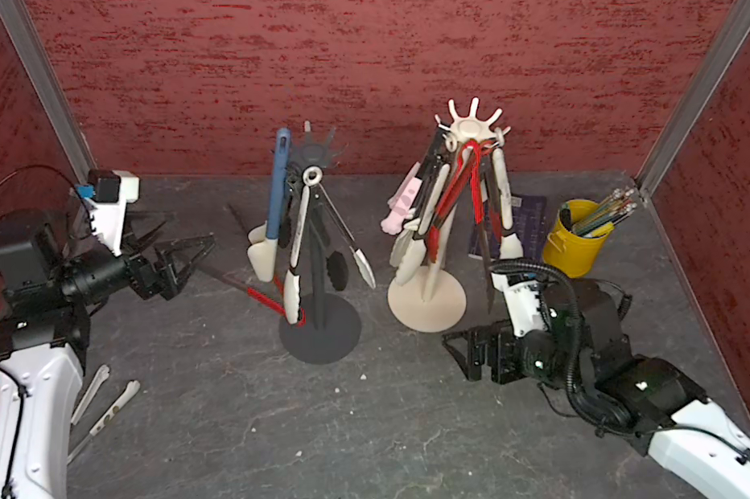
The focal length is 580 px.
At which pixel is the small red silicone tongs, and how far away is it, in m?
(474, 148), 0.705 m
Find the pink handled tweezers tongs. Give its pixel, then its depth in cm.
(401, 206), 80.0 cm
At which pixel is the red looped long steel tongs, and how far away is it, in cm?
(482, 149), 72.2 cm
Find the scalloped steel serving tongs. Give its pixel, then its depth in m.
(410, 246), 0.822 m
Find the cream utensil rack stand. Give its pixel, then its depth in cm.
(426, 300), 103.8 cm
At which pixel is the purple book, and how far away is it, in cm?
(530, 216), 116.0 cm
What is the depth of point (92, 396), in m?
0.916
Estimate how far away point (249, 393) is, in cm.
93.5
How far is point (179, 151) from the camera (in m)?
1.215
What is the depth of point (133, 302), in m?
1.040
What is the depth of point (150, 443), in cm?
88.1
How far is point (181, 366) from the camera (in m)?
0.964
